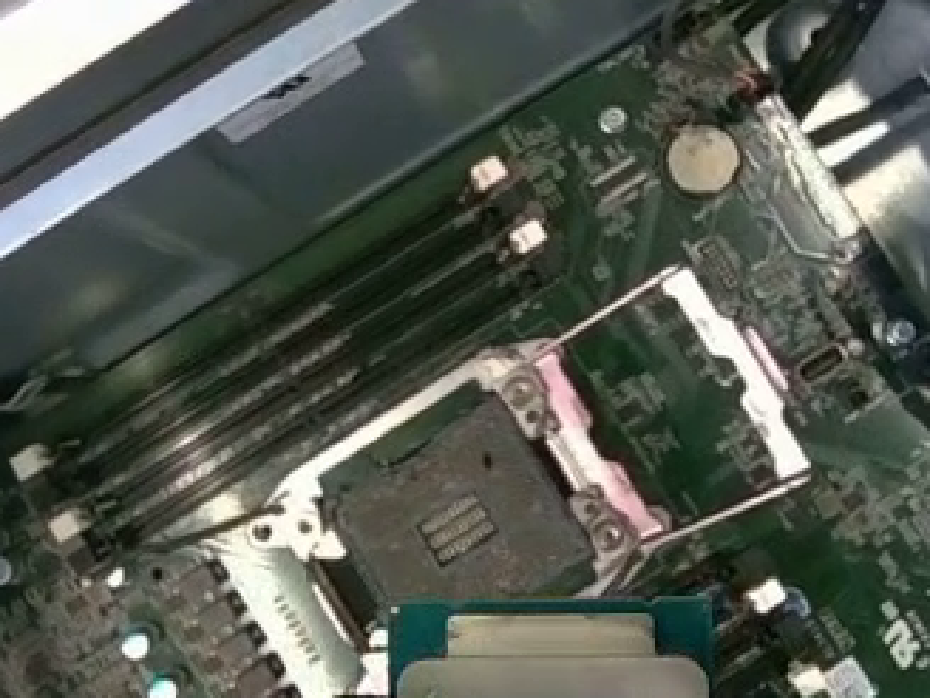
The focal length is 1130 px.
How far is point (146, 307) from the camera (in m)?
0.310
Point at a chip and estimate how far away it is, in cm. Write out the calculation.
Position in the image: (457, 523)
Opposite edges: (372, 592), (552, 479)
Apparent size = sqrt((552 - 372)^2 + (592 - 479)^2) = 213 px
Physical size ≈ 5.9 cm
Distance = focal length * physical size / apparent size = 1130 * 5.9 / 213 = 31.3 cm
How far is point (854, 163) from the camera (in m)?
0.335
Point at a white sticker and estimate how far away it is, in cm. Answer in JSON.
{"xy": [849, 688], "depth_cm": 31.0}
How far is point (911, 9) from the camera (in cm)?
34.1
